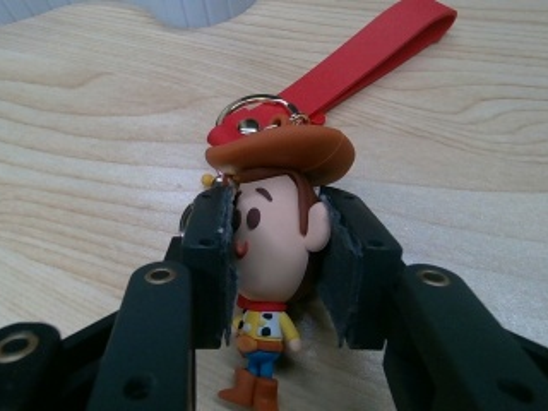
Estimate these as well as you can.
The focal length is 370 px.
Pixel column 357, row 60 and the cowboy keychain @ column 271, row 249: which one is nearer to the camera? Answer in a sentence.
The closer one is the cowboy keychain @ column 271, row 249.
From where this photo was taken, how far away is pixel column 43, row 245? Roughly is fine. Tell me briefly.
Roughly 12 cm.
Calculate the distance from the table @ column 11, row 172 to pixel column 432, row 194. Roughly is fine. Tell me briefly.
Close to 15 cm.
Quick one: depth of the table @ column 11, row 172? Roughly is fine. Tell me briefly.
Roughly 14 cm from the viewpoint.
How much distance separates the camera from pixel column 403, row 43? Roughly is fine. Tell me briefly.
Depth: 14 cm.
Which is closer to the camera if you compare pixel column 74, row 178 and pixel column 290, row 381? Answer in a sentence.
Pixel column 290, row 381 sits closer.
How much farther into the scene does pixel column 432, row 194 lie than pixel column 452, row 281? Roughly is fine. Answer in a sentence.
Depth difference is 5 cm.
